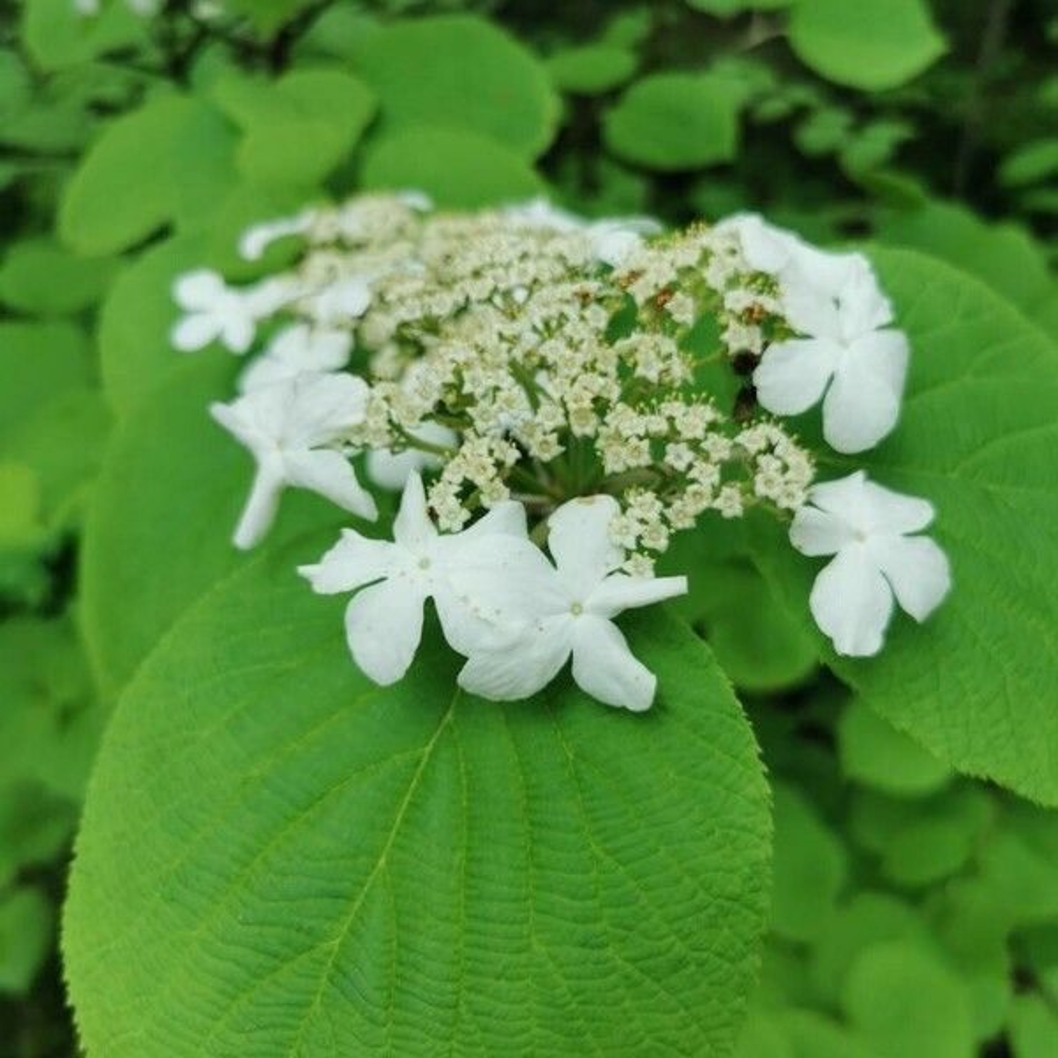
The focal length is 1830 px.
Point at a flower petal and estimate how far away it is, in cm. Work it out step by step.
Location: (866, 392)
Endpoints: (841, 450), (891, 332)
Span in pixels = √((891 - 841)² + (450 - 332)²) = 128 px
True span ≈ 1.7 cm
Depth = focal length × true span / span in pixels = 1830 × 1.7 / 128 = 24.3 cm
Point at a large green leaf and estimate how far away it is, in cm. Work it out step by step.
Location: (409, 854)
Endpoints: (81, 838), (764, 870)
Span in pixels = √((764 - 81)² + (870 - 838)²) = 684 px
True span ≈ 8.5 cm
Depth = focal length × true span / span in pixels = 1830 × 8.5 / 684 = 22.7 cm
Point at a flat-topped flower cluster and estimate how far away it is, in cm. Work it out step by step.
Location: (559, 422)
Endpoints: (178, 348), (919, 501)
Span in pixels = √((919 - 178)² + (501 - 348)²) = 757 px
True span ≈ 9.9 cm
Depth = focal length × true span / span in pixels = 1830 × 9.9 / 757 = 23.9 cm
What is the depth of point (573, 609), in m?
0.225
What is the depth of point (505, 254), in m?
0.251
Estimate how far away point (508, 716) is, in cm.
23.4
